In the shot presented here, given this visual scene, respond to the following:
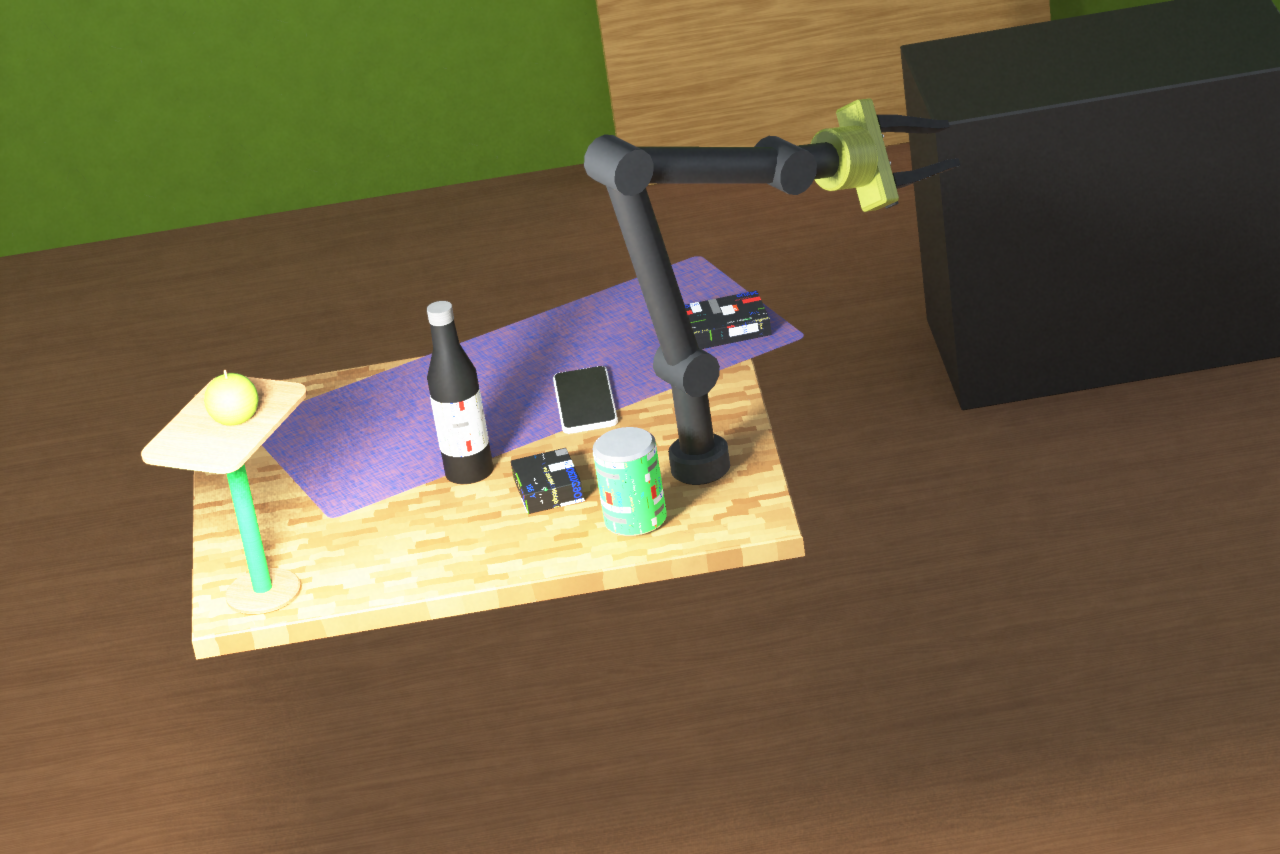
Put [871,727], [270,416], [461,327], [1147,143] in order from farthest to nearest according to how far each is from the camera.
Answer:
[461,327]
[1147,143]
[871,727]
[270,416]

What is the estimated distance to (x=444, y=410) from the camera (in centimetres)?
402.8

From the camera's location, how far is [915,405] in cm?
589.2

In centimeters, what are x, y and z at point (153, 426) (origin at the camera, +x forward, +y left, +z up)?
(617.7, 89.5, 0.1)

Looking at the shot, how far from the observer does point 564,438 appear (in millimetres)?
4142

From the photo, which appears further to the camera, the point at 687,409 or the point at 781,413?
the point at 781,413

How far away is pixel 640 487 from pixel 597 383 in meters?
0.361

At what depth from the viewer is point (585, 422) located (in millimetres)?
4152

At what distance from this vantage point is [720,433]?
4.104 metres

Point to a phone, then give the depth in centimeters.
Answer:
(585,399), 420.0 centimeters

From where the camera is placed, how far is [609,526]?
12.920ft

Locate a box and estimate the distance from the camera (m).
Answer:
(547,480), 4.010 m

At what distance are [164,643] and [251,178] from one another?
1528 millimetres

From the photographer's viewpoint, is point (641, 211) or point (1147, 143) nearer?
point (641, 211)

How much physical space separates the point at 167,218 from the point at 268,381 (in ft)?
9.986

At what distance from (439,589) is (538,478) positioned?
0.692 ft

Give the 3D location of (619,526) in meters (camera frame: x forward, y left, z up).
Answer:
(3.925, 0.024, -0.116)

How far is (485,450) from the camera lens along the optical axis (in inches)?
160.32

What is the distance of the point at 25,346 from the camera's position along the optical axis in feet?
21.350
